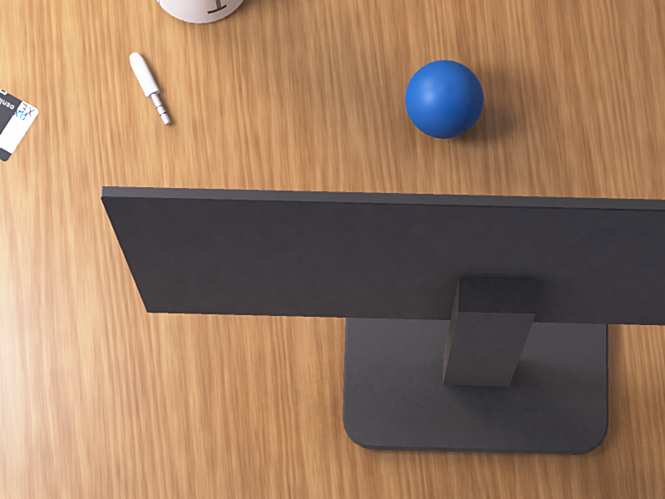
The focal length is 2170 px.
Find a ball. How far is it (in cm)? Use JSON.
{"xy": [444, 99], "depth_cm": 180.5}
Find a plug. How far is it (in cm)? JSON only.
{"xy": [148, 85], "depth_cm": 186.6}
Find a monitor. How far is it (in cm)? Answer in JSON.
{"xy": [421, 277], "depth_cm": 155.4}
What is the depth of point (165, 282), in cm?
159.0
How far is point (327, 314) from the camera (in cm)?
167.9
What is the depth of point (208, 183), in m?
1.86
